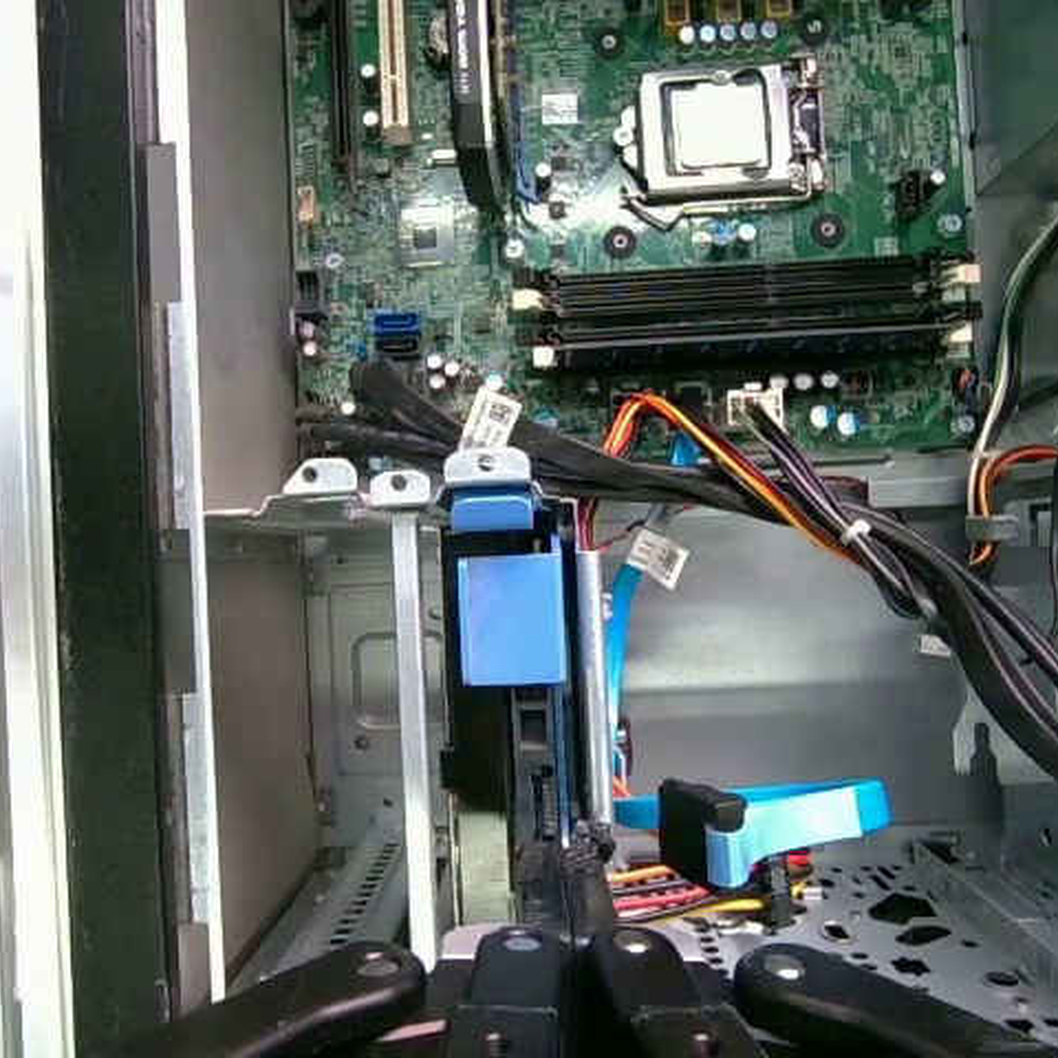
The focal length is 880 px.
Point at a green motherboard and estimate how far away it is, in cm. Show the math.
Position in the image: (391, 241)
Endpoints: (296, 225), (966, 225)
Apparent span = 966 - 296 = 670 px
Real span ~ 24.2 cm
Distance = focal length * real span / apparent span = 880 * 24.2 / 670 = 31.8 cm
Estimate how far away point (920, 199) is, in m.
0.30
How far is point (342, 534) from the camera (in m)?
0.33
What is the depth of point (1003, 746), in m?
0.27
